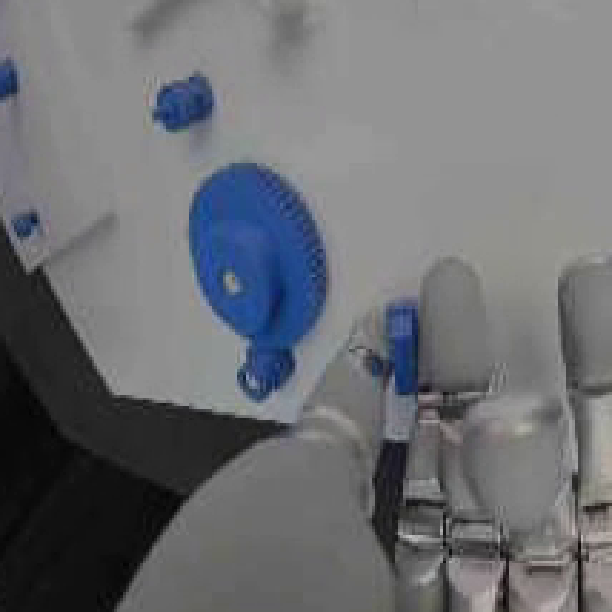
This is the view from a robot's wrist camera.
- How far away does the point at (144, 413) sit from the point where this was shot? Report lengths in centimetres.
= 34.3
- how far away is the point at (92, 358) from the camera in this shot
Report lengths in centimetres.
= 33.6
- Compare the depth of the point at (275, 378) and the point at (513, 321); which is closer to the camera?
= point at (513, 321)
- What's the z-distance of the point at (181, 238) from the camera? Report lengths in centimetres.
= 18.6
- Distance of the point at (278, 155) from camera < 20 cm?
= Yes.
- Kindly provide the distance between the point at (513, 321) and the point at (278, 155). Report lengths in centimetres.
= 9.2
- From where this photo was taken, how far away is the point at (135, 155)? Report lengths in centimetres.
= 17.6
